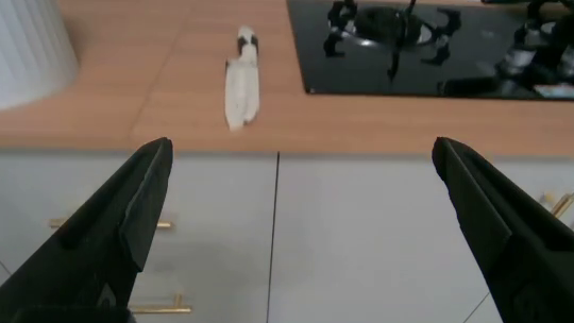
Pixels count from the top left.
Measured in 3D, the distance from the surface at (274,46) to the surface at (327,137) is 7.4 inches.
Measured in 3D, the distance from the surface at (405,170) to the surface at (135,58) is 14.2 inches.
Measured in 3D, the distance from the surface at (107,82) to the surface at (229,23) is 8.5 inches.
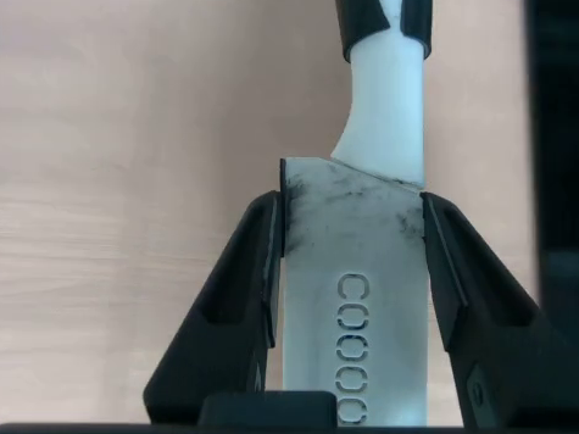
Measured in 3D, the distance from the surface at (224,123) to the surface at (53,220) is 3.6 inches.
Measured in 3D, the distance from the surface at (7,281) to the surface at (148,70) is 4.7 inches.
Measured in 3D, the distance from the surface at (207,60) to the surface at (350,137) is 4.2 inches.
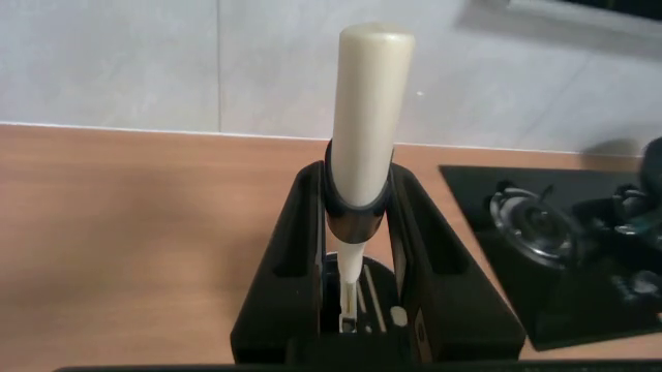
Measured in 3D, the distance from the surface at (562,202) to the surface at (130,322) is 35.9 inches.
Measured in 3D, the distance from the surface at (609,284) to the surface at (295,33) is 30.3 inches.
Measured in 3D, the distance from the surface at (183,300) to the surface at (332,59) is 18.1 inches.
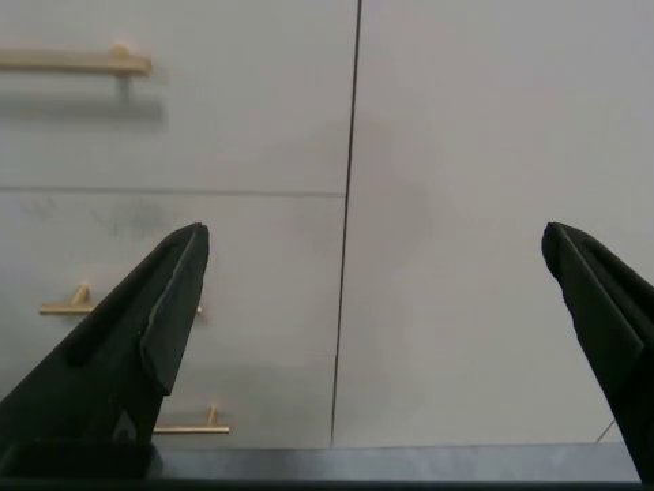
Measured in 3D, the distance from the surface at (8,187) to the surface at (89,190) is 2.5 inches.
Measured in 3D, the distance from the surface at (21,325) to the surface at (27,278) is 2.9 inches.
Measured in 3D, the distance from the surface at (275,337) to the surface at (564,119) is 13.8 inches.
